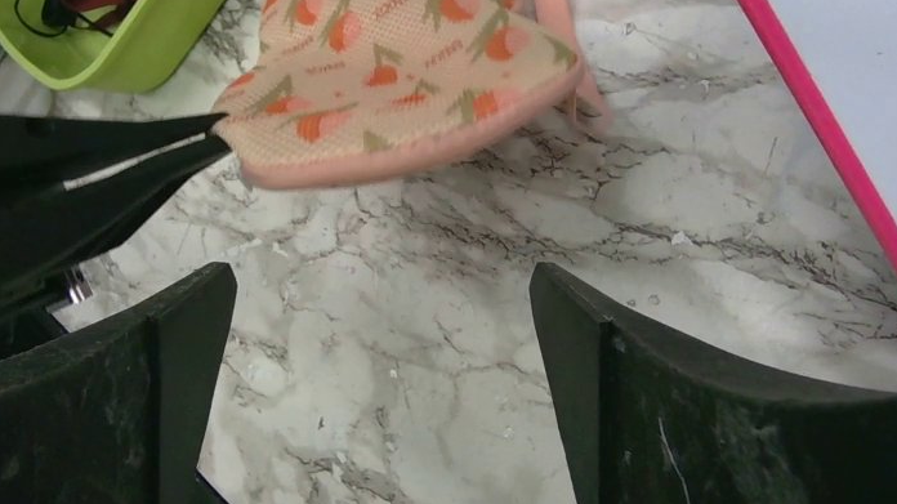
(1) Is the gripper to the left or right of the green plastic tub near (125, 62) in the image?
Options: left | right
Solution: right
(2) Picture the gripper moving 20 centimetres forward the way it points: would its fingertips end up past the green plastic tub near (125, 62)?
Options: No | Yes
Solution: No
